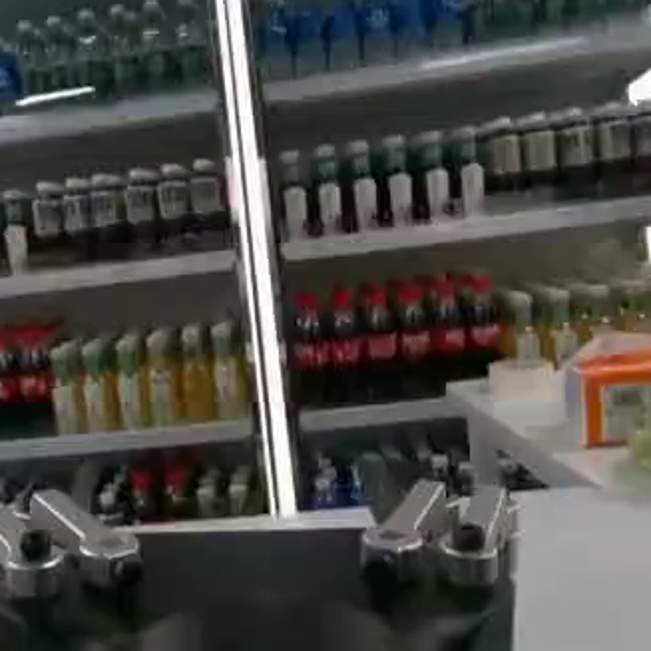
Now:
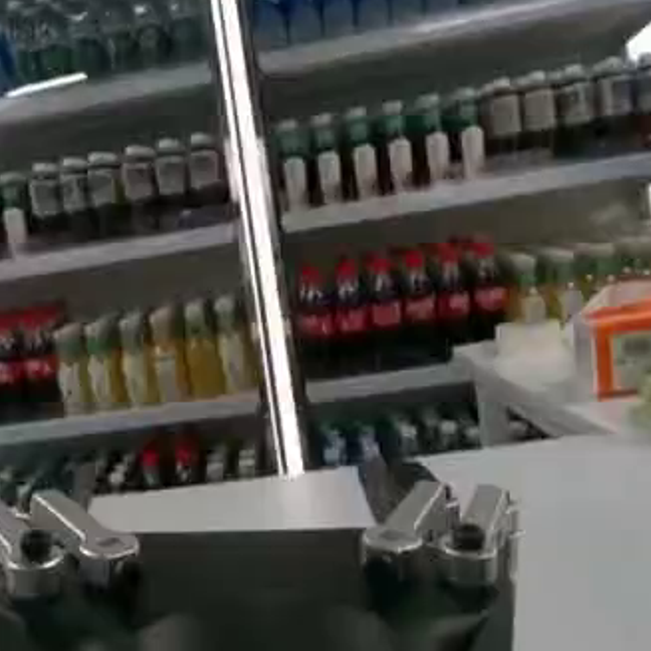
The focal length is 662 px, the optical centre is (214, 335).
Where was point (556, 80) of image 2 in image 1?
[557, 122]
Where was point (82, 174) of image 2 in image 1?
[85, 194]
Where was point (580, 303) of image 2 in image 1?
[572, 348]
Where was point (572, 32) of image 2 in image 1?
[573, 76]
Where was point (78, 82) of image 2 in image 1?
[84, 104]
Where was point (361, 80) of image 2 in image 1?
[364, 114]
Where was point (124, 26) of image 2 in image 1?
[132, 51]
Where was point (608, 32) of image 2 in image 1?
[608, 77]
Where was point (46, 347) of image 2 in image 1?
[43, 364]
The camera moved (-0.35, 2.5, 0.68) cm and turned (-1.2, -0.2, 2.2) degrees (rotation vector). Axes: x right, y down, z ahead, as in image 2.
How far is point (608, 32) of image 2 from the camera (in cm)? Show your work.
Same point in image 1: (608, 77)
Lens distortion: small
With the camera's turn undone = (608, 77) rotated by (1.2, 0.2, -2.2) degrees = (604, 45)
Shift in y = 45 − 32 = 13 px
Pixels from centre = 45 − 335 = -290 px
Depth = (focal length × move down − pixels from centre × move ahead) ÷ shift = (662 × 2.5 − (-290) × 0.68) ÷ 13 = (1655 − (-197.2)) ÷ 13 = 1852.2 ÷ 13 = 142.5 cm
